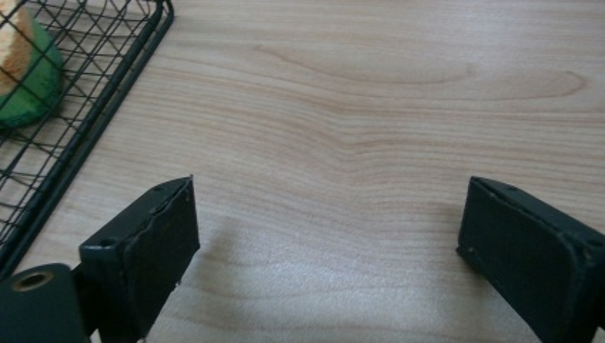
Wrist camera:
Between the spot at (194, 29) and the spot at (209, 100), the one that comes first in depth is the spot at (209, 100).
From where the picture was taken, the spot at (24, 256) is about 4 inches away.
The nearer to the camera, of the spot at (463, 235) and the spot at (89, 85), is the spot at (463, 235).
